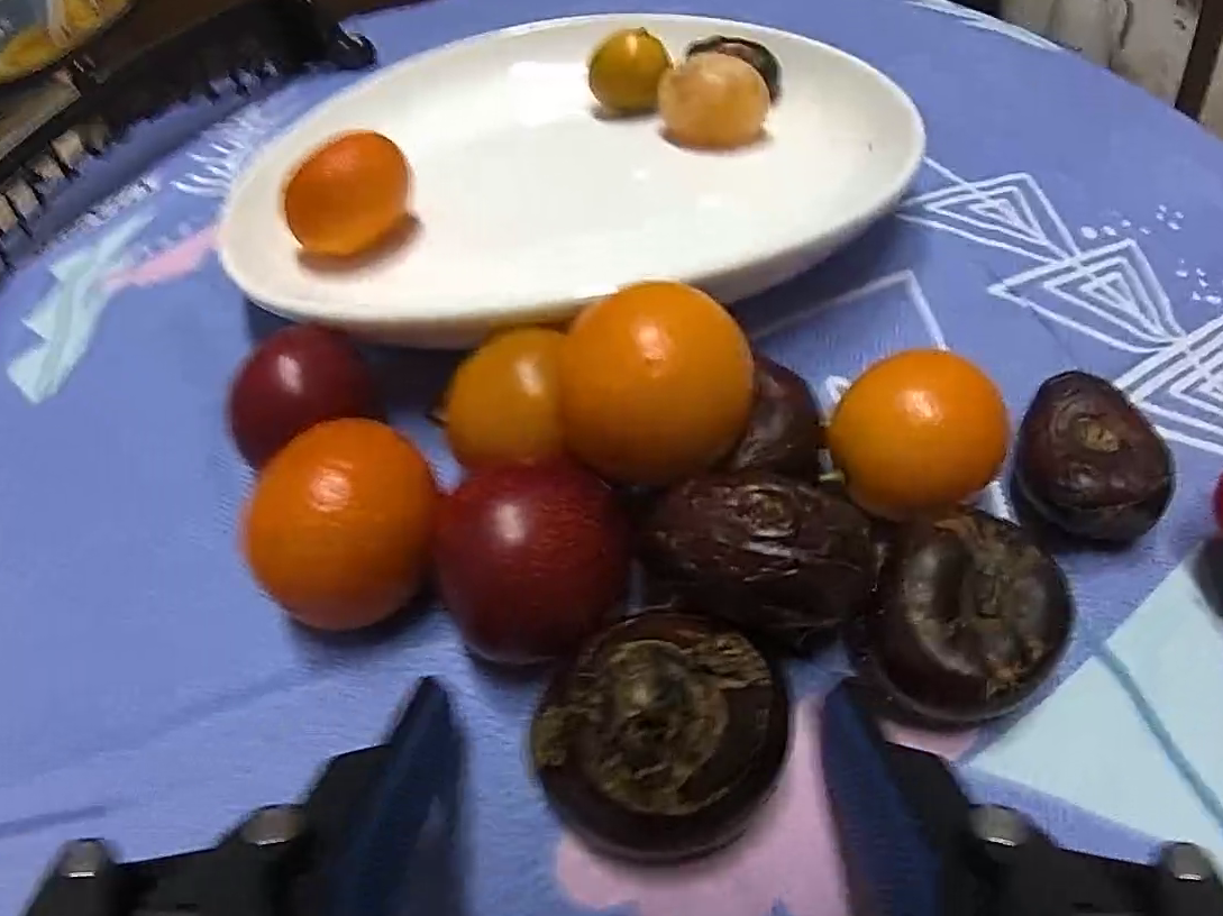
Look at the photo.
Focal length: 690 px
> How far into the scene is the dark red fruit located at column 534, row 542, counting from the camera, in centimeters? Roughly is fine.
It's 11 cm away.
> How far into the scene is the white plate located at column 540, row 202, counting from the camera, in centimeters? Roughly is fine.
It's 22 cm away.
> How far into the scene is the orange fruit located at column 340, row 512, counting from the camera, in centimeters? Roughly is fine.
It's 12 cm away.
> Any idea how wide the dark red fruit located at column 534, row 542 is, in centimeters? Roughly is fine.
Roughly 3 cm.
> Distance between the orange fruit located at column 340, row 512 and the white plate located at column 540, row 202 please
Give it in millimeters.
Roughly 154 mm in a straight line.
